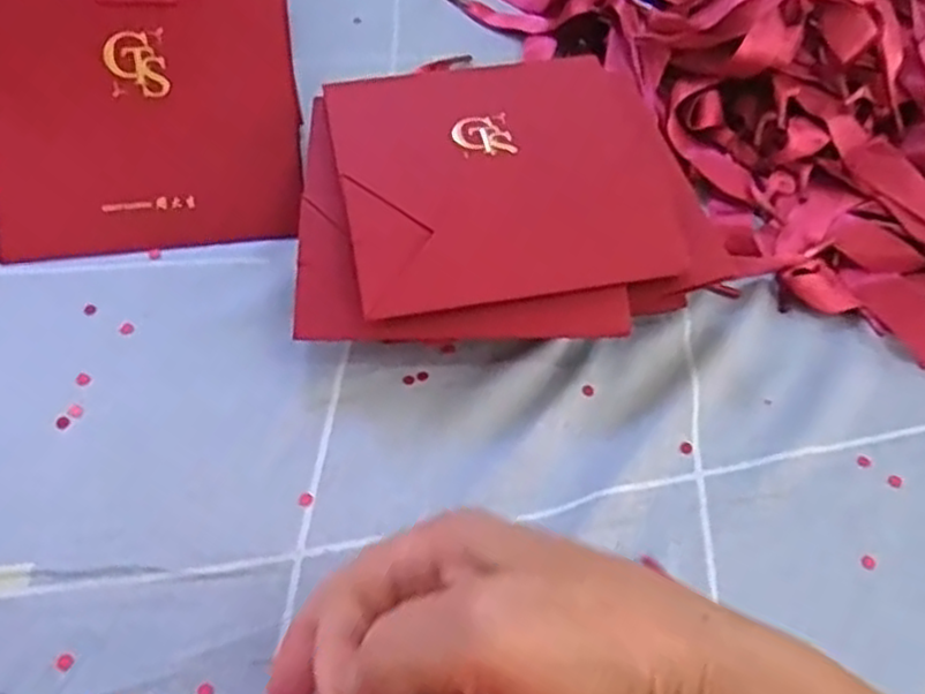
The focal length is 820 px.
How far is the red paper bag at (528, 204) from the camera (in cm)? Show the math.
Edge pixels: (344, 202), (669, 154)
Real span ≈ 15.0 cm
Span in the image = √((669 - 344)² + (202 - 154)²) = 329 px
Depth = focal length · real span / span in the image = 820 · 15.0 / 329 = 37.4 cm
